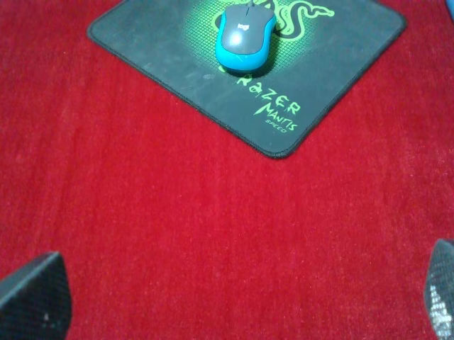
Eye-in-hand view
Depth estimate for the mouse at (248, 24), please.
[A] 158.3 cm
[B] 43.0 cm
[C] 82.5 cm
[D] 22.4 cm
B
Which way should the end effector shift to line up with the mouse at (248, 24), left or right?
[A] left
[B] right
B
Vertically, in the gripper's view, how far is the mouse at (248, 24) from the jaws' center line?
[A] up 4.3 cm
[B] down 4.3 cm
A
